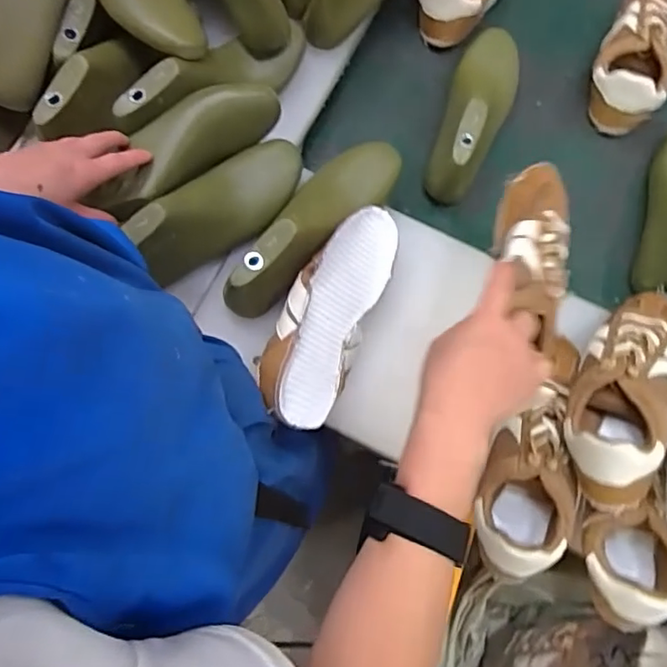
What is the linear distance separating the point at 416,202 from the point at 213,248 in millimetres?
254

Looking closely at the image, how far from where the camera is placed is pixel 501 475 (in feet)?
1.710

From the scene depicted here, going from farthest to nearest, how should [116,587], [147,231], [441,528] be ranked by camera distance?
1. [147,231]
2. [441,528]
3. [116,587]

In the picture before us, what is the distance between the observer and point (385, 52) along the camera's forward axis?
73.2 cm

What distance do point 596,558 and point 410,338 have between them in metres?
0.265

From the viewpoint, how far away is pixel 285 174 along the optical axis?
1.987 ft

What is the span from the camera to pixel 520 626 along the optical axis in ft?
2.245

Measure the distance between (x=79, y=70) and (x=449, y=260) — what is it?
0.424 meters

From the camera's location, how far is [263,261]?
52.4 centimetres

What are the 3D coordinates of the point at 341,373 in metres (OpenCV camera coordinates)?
(0.007, 0.038, 0.539)

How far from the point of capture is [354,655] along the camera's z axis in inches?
12.46

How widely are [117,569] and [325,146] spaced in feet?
1.937

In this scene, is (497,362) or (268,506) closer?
(497,362)

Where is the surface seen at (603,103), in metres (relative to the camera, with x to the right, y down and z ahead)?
(0.339, -0.289, 0.714)

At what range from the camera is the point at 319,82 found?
2.276 ft

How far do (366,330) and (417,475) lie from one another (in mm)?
273

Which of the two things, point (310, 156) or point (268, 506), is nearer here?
point (268, 506)

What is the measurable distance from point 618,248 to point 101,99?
2.052ft

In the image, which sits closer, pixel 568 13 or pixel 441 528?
pixel 441 528

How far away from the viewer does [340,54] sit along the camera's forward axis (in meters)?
0.697

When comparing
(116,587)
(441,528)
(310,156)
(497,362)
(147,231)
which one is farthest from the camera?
(310,156)

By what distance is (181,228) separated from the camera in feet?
1.811

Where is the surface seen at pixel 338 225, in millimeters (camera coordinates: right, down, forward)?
(5, -106, 557)
